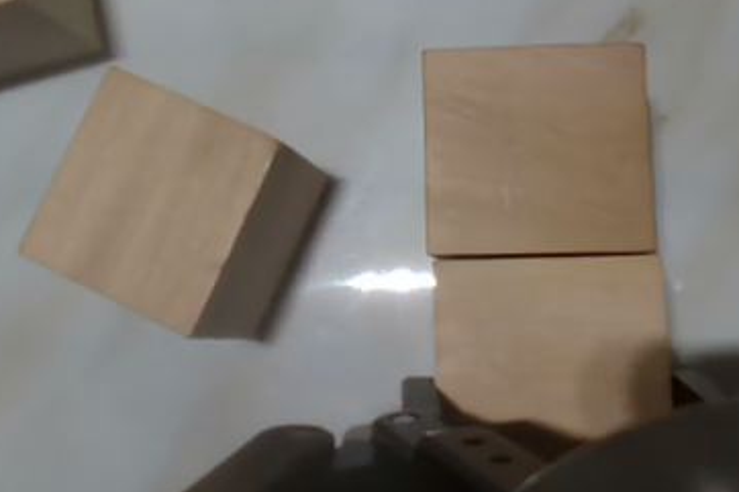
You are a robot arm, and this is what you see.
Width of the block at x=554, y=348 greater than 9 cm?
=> No
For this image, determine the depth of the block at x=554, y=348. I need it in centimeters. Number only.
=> 19.8
